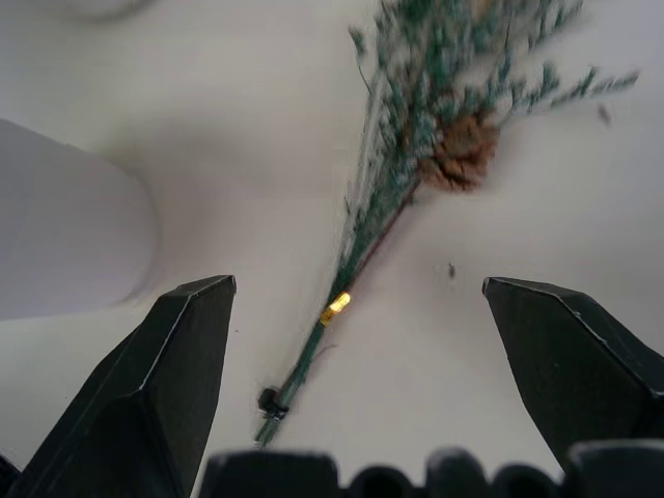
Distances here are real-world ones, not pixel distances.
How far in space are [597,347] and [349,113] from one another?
149 millimetres

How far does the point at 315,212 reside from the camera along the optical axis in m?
0.19

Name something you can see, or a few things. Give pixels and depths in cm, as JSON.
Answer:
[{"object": "stem", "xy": [332, 312], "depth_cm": 18.4}]

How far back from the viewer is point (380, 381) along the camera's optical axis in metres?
0.18

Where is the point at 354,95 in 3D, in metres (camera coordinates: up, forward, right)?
(0.070, 0.188, 0.012)

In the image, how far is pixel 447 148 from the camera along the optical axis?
0.560 feet

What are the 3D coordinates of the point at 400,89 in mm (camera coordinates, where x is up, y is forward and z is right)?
(69, 177, 32)

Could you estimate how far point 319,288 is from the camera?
18.6 centimetres

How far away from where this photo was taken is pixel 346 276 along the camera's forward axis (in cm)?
18.3

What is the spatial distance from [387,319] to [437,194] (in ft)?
0.19

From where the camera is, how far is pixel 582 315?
0.07m

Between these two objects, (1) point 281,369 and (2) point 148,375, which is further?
(1) point 281,369

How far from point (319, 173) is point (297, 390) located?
99mm

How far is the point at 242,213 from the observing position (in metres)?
0.20

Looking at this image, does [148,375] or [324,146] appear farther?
[324,146]

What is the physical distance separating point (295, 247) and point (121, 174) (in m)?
0.09

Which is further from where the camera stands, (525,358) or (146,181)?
(146,181)

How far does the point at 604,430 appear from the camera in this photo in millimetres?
64
